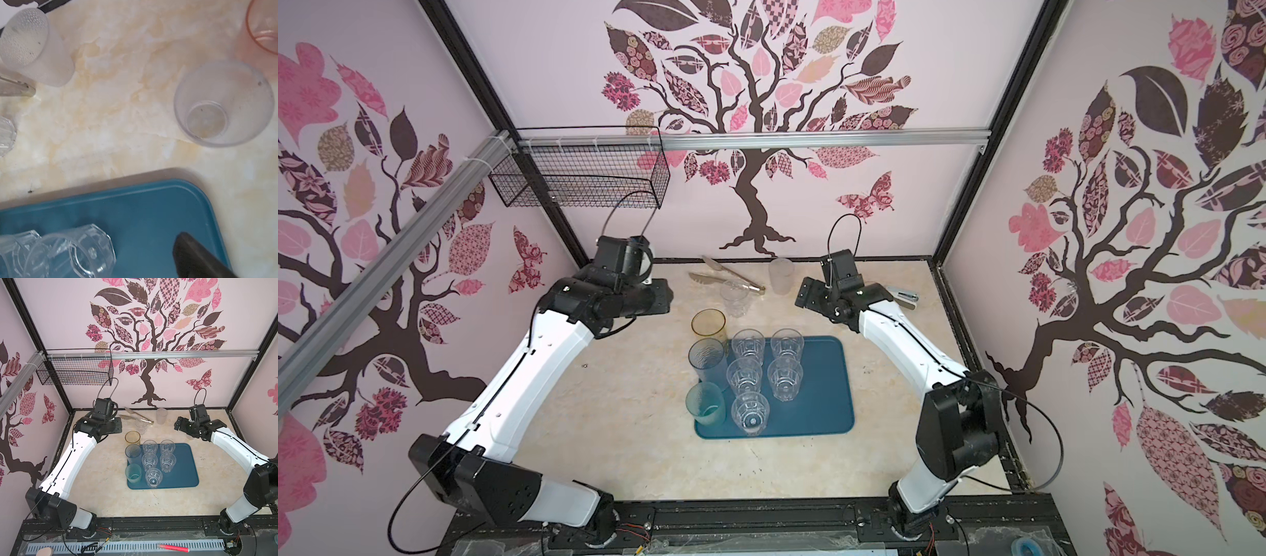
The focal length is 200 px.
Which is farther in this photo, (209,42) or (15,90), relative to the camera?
(15,90)

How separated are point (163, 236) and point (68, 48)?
0.978 ft

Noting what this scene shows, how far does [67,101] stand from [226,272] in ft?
0.944

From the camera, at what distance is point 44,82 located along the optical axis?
0.917 ft

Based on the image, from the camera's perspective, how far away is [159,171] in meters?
0.281

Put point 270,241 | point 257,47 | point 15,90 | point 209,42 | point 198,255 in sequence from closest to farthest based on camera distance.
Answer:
point 198,255, point 257,47, point 270,241, point 209,42, point 15,90

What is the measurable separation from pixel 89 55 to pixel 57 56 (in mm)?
80

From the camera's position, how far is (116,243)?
272mm

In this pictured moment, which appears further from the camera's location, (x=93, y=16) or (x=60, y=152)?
(x=93, y=16)

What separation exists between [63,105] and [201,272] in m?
0.283

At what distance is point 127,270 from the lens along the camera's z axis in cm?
26.5

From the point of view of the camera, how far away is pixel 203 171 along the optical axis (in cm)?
27.6

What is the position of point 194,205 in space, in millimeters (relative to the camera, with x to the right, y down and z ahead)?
(59, 72, 268)

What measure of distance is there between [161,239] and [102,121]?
0.162 metres

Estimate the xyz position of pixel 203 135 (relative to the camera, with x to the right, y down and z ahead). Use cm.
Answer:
(7.2, -0.4, 28.0)

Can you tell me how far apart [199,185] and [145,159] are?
0.223 ft

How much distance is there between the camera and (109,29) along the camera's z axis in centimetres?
31.8

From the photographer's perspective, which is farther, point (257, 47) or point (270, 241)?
point (270, 241)

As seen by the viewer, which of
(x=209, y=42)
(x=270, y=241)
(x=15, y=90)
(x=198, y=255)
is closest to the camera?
(x=198, y=255)

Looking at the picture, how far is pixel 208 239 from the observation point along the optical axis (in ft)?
0.861

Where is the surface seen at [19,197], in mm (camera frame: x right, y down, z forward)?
(-197, 91, 300)

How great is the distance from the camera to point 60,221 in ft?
0.923

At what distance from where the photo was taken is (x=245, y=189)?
26.8 centimetres
